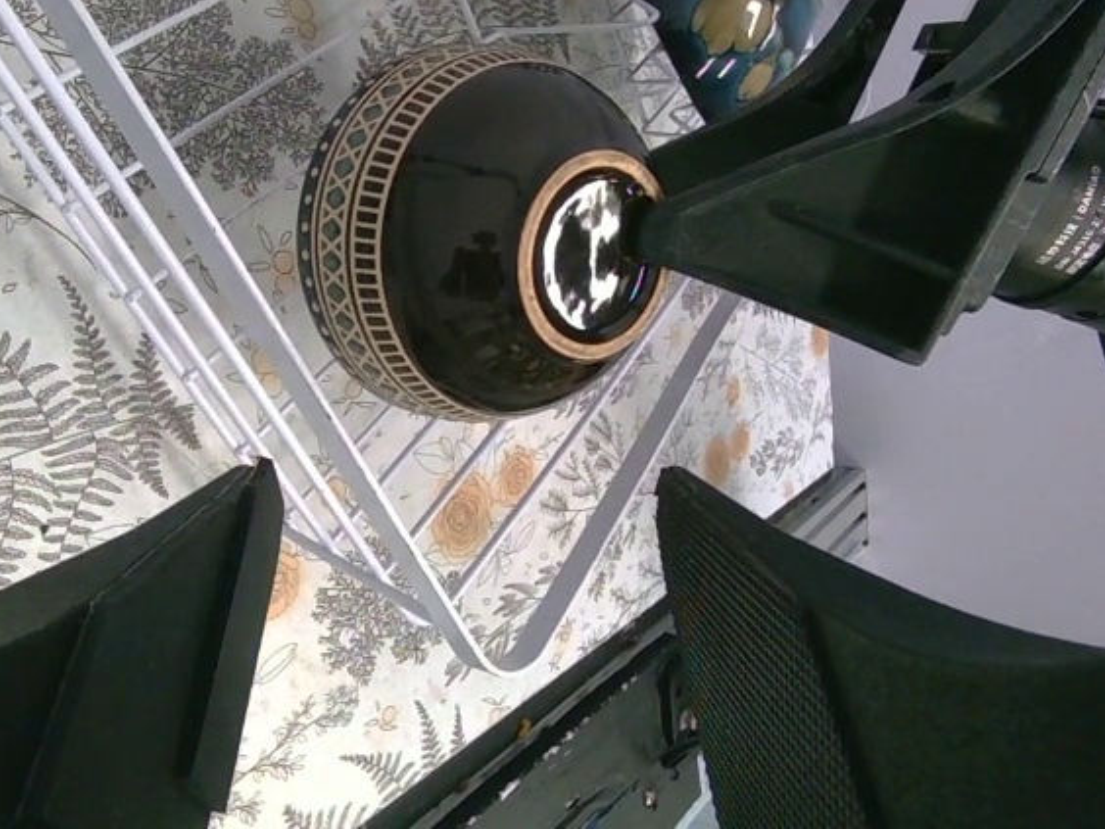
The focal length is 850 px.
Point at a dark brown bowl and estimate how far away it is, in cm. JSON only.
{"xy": [479, 291], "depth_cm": 20.1}
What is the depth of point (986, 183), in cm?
20.4
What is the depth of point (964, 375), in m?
0.752
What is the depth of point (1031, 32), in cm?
18.9
